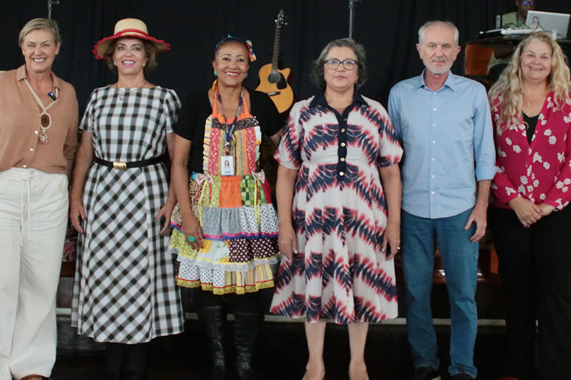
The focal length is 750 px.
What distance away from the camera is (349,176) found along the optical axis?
2.88 meters

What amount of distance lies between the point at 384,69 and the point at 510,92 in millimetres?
4286

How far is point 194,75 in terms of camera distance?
24.2 feet

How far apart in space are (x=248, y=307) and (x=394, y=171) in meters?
0.81

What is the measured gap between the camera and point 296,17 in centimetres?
727

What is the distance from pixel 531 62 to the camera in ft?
9.65

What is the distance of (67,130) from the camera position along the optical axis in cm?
317

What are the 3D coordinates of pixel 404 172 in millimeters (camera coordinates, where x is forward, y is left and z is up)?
(3031, -486, 72)

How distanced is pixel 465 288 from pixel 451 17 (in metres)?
4.71

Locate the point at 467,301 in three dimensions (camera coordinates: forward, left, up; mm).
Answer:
(3041, -748, -457)

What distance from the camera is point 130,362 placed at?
126 inches

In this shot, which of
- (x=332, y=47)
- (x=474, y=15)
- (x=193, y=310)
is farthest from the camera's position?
(x=474, y=15)

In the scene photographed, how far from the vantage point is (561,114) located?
2935 millimetres

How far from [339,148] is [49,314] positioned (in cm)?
145

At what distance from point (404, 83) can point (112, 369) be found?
171 cm

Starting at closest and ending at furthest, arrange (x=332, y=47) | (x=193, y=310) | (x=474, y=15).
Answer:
(x=332, y=47) → (x=193, y=310) → (x=474, y=15)

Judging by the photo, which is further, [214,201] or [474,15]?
[474,15]

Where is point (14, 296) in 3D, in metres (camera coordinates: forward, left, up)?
(3.15, 1.12, -0.44)

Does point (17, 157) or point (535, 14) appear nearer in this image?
point (17, 157)

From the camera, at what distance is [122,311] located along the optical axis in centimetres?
307

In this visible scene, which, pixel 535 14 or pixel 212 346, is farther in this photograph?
pixel 535 14

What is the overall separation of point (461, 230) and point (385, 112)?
56cm

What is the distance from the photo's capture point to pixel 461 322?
3.06 m
